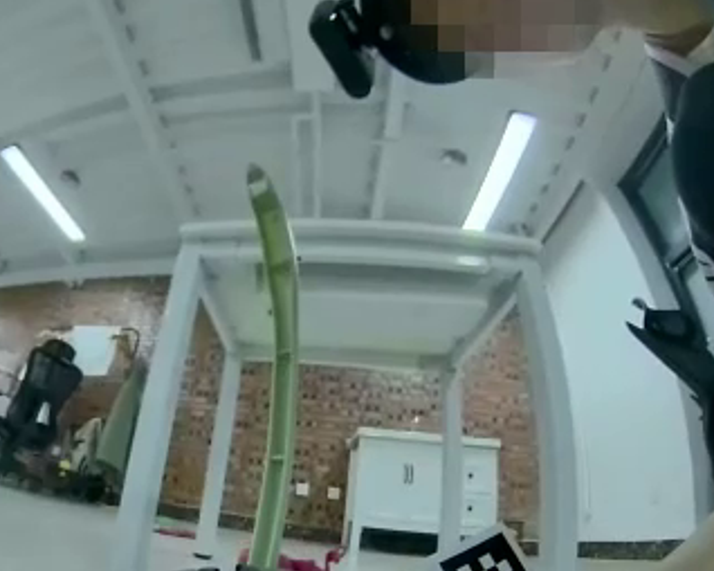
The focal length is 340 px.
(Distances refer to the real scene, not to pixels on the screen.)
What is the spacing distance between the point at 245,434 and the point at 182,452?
21.90 inches

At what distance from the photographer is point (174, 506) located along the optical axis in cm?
193.6

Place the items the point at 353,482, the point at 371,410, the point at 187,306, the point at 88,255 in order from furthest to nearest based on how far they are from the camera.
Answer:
the point at 88,255 → the point at 371,410 → the point at 353,482 → the point at 187,306

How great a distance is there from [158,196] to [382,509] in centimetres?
335.3

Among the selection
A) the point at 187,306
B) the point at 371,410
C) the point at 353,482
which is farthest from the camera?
the point at 371,410

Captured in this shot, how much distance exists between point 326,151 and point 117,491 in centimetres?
332.5

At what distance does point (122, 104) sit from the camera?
231.0 centimetres

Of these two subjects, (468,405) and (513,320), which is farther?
(513,320)

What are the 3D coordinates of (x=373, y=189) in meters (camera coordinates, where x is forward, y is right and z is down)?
(3.132, 0.159, -0.814)

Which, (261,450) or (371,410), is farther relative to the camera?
(371,410)

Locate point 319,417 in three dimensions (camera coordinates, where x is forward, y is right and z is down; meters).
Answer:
(2.623, -0.257, 1.043)

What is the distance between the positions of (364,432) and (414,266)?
172.6 centimetres

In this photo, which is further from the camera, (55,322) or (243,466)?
(55,322)

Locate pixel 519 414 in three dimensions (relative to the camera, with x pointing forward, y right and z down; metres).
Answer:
(2.940, 1.487, 1.021)

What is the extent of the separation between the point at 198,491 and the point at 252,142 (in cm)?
290.4

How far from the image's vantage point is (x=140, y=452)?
0.429m

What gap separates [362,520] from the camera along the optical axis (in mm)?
1874

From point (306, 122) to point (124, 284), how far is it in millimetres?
2460

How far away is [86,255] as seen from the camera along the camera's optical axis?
11.206 feet

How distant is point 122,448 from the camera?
1.781m

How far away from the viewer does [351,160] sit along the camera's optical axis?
3.059 metres

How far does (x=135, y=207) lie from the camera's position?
308.8 centimetres

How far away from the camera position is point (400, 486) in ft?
6.680
